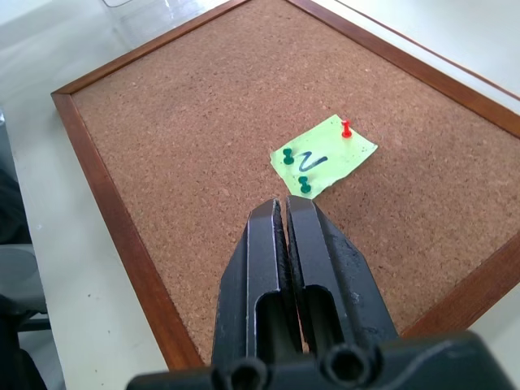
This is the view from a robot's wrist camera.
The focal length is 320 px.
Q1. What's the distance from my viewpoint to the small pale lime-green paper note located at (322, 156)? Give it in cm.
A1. Approx. 24.5 centimetres

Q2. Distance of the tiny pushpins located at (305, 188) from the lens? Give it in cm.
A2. Approx. 23.3 centimetres

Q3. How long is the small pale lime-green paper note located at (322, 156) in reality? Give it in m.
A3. Approx. 0.070 metres

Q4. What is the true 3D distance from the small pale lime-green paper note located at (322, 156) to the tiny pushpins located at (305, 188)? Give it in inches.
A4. Approx. 1.2 inches

